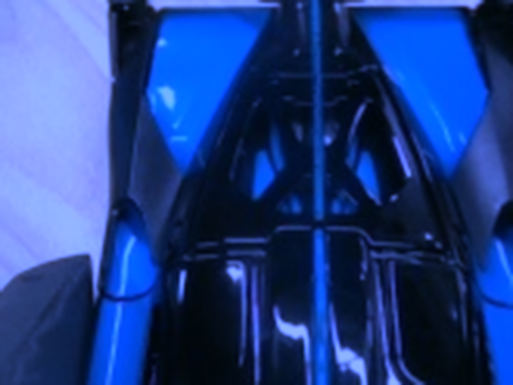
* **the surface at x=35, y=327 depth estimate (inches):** 3
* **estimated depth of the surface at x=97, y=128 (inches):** 6
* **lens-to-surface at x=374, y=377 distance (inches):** 3
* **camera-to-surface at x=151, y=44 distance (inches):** 4
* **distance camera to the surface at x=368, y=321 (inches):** 3
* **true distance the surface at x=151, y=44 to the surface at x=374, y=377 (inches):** 2
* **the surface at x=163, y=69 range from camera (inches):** 4
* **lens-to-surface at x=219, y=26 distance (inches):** 4
